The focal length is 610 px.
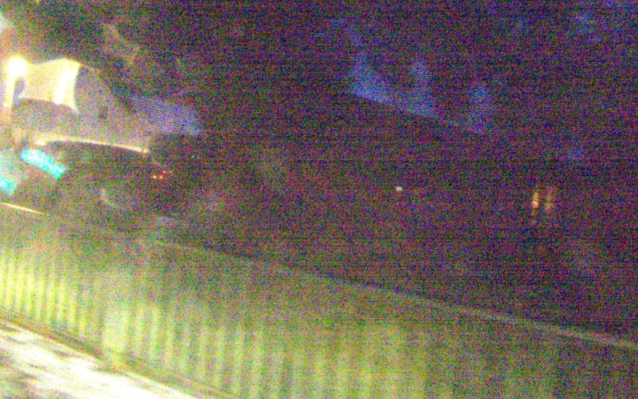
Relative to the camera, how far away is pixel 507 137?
6183 mm

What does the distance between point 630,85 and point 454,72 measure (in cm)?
184

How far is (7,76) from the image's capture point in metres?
5.97

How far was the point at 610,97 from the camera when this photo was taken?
4.96 meters

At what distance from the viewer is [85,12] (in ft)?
21.7

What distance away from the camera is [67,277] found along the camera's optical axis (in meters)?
8.31

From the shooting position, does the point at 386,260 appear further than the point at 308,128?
No

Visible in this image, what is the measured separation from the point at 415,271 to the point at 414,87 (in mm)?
2093

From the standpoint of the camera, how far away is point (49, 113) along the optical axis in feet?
146

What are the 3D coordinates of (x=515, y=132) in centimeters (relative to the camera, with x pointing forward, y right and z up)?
(606, 201, 66)

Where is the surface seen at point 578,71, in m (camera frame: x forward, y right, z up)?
(4.77, 2.10, 1.00)

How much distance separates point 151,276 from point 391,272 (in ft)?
12.8

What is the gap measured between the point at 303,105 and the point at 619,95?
4425 mm

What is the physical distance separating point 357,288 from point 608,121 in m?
2.84

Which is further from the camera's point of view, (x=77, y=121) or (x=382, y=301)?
(x=77, y=121)

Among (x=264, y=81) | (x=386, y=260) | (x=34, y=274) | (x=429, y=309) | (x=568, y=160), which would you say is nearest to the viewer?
(x=386, y=260)

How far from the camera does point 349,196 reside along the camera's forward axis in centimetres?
745

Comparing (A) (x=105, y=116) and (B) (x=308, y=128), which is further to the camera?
(A) (x=105, y=116)

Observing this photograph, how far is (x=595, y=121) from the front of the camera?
16.8ft

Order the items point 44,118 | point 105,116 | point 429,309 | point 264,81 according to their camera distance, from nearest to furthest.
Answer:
1. point 429,309
2. point 264,81
3. point 44,118
4. point 105,116

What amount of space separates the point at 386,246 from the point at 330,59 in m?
4.62

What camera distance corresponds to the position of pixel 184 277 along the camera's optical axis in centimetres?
927

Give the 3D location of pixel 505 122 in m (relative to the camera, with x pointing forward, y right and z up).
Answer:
(6.31, 1.98, 0.79)
